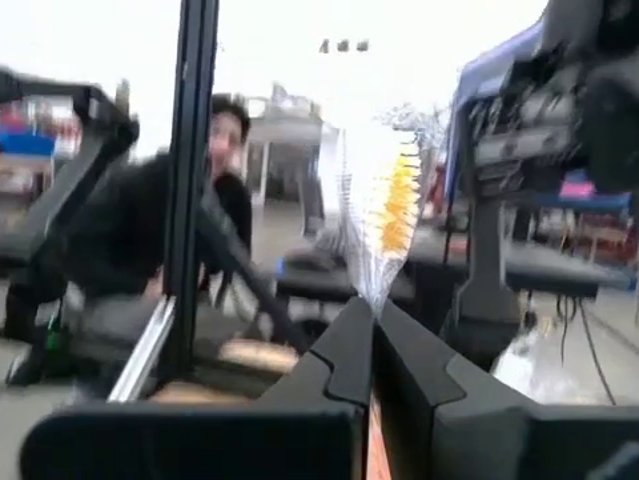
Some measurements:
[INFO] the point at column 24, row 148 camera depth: 310.1 cm.
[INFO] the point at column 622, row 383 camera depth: 280.6 cm.
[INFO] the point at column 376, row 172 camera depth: 9.8 cm.
